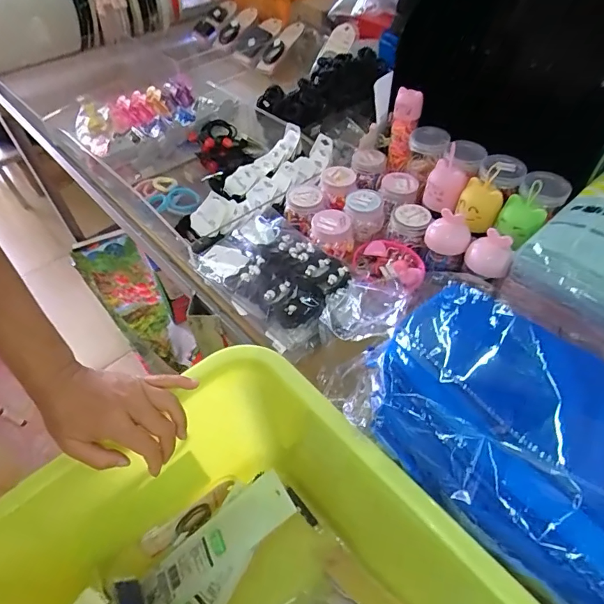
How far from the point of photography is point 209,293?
21.46 inches

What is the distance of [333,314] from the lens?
1.427 ft

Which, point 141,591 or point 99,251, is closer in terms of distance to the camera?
point 141,591

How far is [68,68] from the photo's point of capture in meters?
1.056

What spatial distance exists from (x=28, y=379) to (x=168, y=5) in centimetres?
111.6

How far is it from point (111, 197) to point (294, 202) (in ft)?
1.085

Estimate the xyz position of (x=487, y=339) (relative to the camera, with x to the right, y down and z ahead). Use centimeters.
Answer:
(18.5, 3.7, 40.8)

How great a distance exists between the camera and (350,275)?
49.2cm

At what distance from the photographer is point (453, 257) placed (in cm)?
50.8

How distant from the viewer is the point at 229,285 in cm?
50.9

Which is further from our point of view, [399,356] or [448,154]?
[448,154]

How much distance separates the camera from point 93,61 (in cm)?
105.6

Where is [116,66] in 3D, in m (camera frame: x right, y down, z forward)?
(-0.473, -0.599, 1.040)

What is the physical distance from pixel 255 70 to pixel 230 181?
52.4 cm

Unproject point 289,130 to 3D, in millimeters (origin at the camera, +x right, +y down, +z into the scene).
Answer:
(-22, -295, 701)

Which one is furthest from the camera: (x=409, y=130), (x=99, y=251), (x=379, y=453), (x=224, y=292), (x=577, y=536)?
(x=99, y=251)

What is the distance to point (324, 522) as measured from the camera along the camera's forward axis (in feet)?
1.842

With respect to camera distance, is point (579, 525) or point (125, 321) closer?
point (579, 525)

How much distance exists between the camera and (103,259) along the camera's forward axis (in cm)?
136.8

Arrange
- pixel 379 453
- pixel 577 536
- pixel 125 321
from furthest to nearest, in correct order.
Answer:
pixel 125 321, pixel 379 453, pixel 577 536

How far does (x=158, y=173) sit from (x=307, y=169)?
254 mm

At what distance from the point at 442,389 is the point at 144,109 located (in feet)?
2.534

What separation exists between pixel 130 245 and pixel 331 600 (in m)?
1.237
